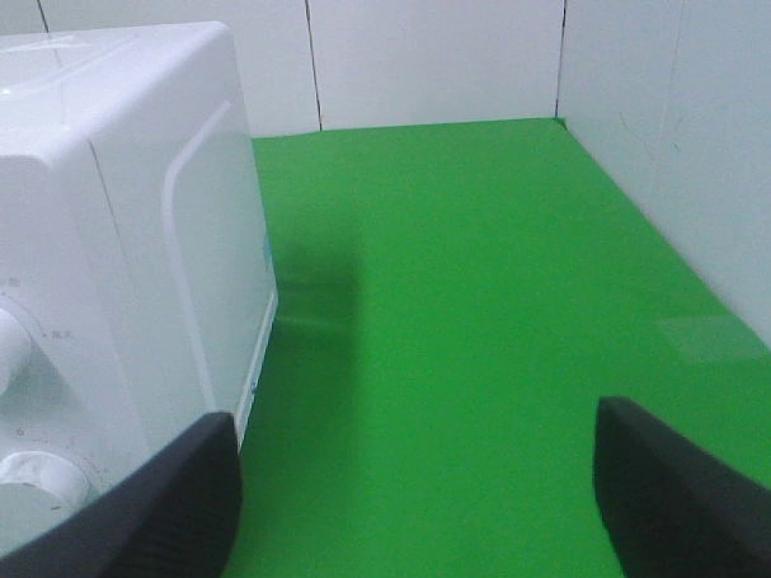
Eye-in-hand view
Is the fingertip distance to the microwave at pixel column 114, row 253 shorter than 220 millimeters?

yes

